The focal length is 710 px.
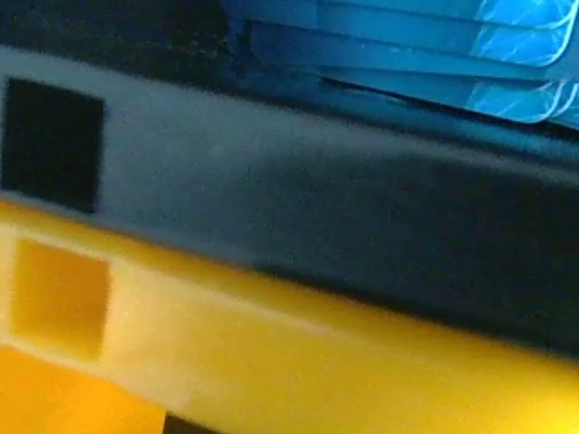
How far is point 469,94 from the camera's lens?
8.8 centimetres

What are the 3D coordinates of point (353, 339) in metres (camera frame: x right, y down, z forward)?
(0.004, 0.007, 0.039)

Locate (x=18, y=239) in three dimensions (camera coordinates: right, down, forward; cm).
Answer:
(-1.7, 0.2, 4.6)

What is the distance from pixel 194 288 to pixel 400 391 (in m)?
0.014

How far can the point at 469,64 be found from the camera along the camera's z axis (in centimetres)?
8.8

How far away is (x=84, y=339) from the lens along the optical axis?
4.7 centimetres

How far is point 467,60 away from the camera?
88 mm

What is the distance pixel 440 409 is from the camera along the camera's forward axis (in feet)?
0.126

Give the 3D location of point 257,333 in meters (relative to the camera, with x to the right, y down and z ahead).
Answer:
(-0.002, 0.007, 0.041)

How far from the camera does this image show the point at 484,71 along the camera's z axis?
0.286 feet

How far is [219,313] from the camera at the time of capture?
0.042 meters

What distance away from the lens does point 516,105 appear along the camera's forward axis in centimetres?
8.6

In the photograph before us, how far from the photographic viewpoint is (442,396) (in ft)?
0.124
